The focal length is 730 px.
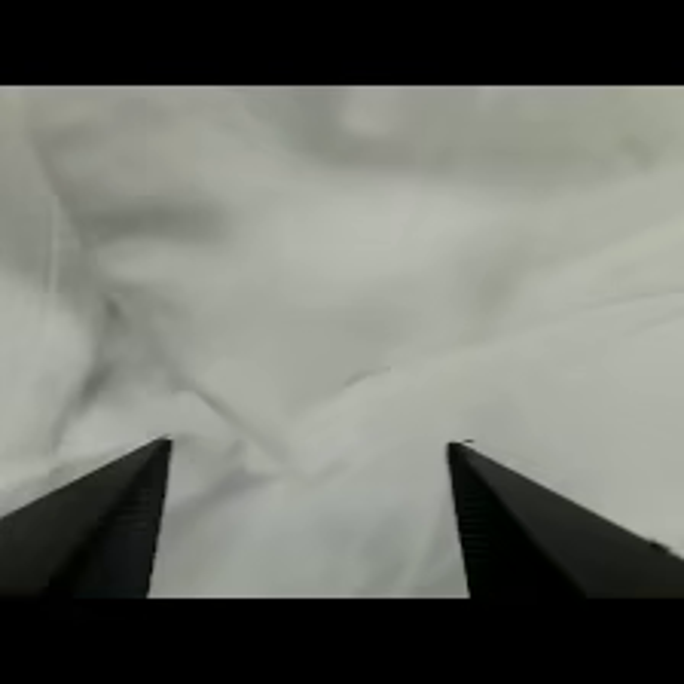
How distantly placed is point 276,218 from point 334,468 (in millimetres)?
96

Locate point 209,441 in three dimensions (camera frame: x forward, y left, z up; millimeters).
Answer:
(212, 32, -25)

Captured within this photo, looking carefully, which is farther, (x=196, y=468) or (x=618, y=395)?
(x=618, y=395)

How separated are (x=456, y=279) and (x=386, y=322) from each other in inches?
0.97

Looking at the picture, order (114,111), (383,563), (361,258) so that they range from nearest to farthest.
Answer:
(114,111) → (361,258) → (383,563)

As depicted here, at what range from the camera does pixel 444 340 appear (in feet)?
0.751

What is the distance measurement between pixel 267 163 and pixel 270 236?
19mm

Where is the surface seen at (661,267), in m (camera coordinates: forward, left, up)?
(0.254, -0.119, 0.030)

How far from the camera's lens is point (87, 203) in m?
0.158

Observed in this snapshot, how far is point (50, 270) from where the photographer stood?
6.42 inches

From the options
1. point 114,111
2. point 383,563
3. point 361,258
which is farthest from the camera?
point 383,563

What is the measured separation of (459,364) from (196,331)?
93 millimetres

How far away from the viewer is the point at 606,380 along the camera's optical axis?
28.0 cm

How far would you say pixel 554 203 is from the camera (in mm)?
215

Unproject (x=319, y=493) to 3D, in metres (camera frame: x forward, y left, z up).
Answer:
(0.246, 0.000, -0.047)

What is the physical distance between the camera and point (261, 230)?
0.179m

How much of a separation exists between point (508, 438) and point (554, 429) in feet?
0.075

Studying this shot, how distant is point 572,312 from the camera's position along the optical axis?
24.8 centimetres

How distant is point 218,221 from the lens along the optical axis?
0.566 ft

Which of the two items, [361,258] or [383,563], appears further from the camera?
[383,563]

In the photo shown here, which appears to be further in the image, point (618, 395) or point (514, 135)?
point (618, 395)

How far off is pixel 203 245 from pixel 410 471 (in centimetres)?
12.4

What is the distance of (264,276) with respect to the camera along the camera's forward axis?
0.613 ft
